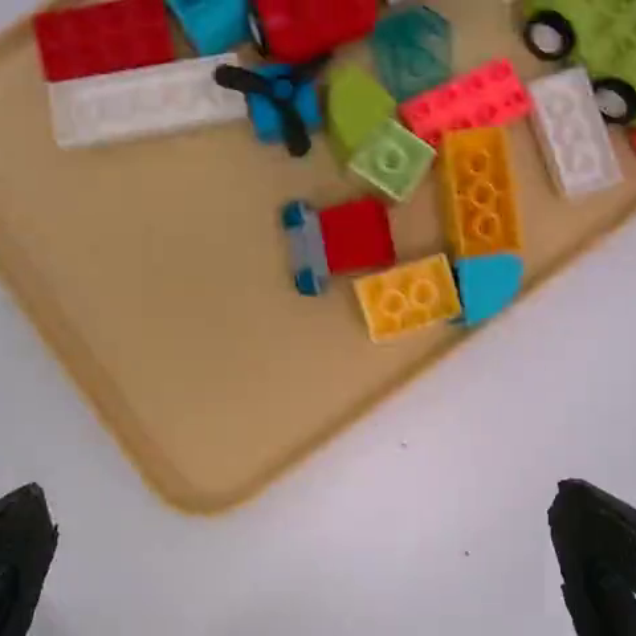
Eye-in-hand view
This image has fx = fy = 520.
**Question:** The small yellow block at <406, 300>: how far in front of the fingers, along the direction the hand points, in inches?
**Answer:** About 6.6 inches along the axis.

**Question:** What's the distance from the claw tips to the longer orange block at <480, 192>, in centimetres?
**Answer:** I'd put it at 21.7 centimetres.

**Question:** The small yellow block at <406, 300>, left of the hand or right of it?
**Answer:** The small yellow block at <406, 300>? right.

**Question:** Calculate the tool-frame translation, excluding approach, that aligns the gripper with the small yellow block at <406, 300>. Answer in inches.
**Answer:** Go 2.0 inches right and 1.2 inches down.

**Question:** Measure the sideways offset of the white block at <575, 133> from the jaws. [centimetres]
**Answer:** Close to 14.6 centimetres right.

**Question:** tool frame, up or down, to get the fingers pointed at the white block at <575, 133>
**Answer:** Move up.

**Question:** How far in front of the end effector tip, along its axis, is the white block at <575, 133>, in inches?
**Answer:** Approximately 8.7 inches.

